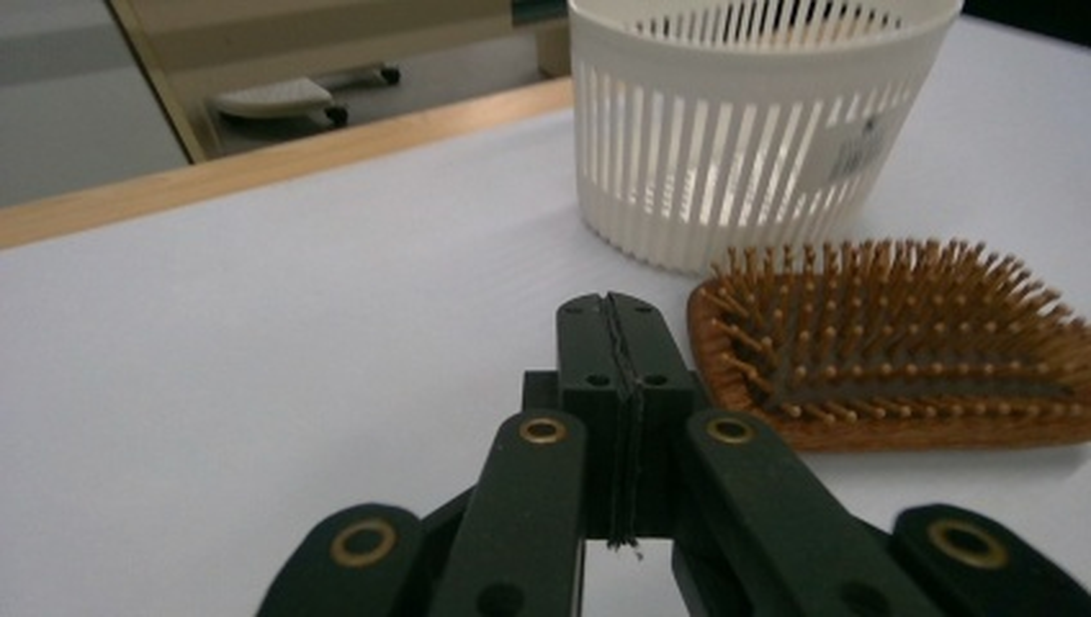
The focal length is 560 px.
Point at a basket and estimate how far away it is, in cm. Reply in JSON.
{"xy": [744, 96], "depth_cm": 18.5}
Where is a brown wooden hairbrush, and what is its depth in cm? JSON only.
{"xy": [891, 345], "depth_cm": 18.5}
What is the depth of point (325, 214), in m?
0.295
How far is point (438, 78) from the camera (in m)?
1.972
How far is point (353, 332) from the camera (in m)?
0.229
